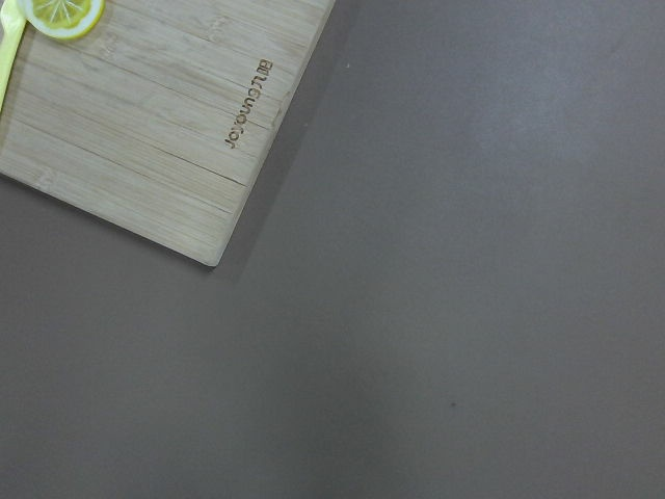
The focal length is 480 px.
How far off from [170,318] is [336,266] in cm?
13.2

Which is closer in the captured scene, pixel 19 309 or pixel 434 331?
pixel 434 331

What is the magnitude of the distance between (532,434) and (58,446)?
351 millimetres

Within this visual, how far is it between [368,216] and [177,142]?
15.2cm

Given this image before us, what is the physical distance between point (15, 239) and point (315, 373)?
0.850 ft

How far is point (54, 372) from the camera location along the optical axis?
14.49 inches

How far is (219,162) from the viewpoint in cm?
35.3

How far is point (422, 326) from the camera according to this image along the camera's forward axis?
1.151 ft

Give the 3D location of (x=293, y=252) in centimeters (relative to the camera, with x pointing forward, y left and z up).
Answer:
(36.1, 3.0, -0.3)

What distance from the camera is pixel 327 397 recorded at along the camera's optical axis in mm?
352

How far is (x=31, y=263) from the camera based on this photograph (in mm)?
376

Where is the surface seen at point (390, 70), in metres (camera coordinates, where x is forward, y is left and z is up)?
(0.366, -0.043, 0.135)

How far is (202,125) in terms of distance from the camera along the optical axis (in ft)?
1.170

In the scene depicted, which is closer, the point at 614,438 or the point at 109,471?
the point at 614,438

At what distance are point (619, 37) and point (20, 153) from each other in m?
0.458

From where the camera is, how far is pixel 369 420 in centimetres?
34.8

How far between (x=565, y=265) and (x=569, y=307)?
0.098 ft

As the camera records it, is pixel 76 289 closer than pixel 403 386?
No

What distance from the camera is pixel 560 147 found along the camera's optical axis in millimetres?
353

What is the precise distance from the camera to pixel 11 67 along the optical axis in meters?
0.370

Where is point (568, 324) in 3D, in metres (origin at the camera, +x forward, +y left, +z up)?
(0.344, -0.168, -0.055)
